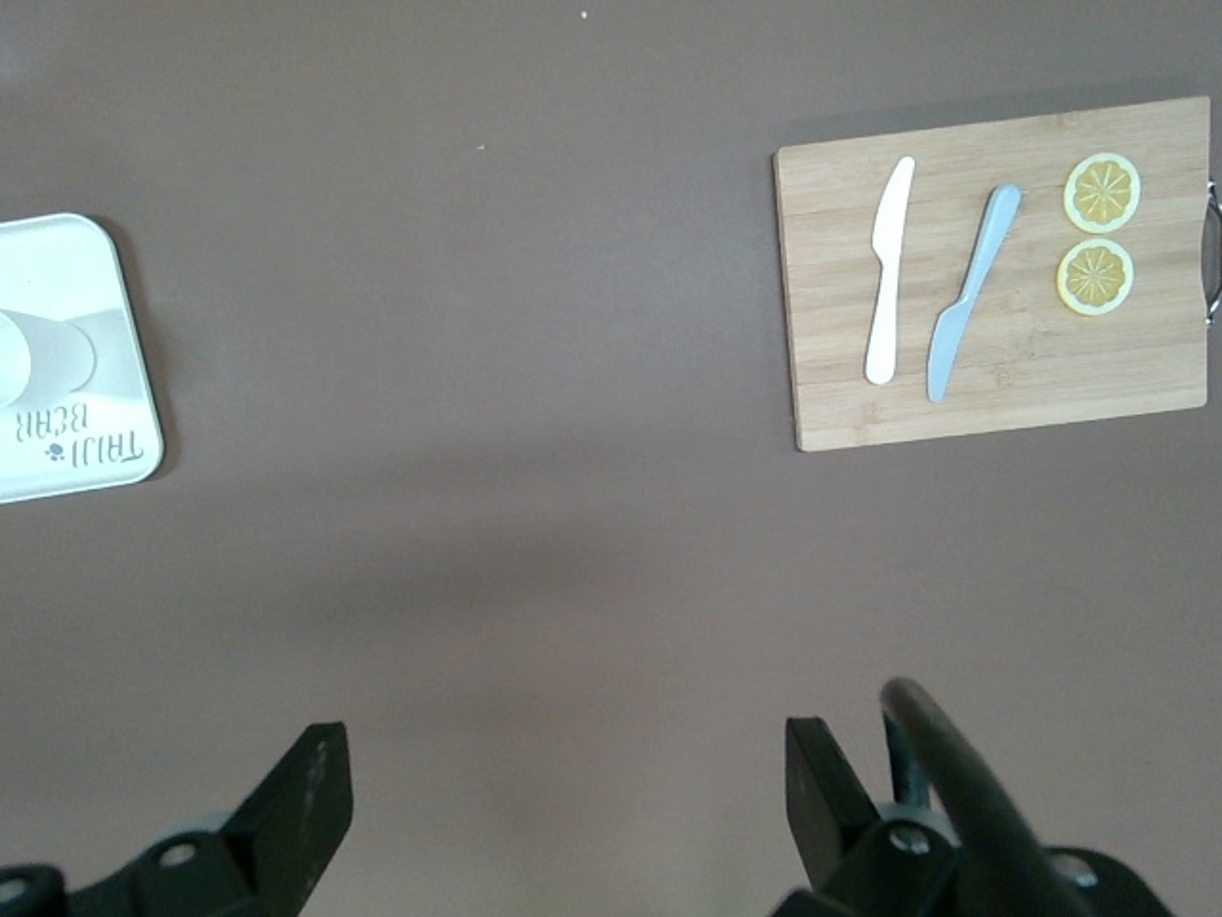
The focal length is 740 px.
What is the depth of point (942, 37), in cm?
56.3
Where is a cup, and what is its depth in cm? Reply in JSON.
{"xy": [48, 358], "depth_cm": 54.6}
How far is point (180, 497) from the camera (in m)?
0.63
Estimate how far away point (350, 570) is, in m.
0.63
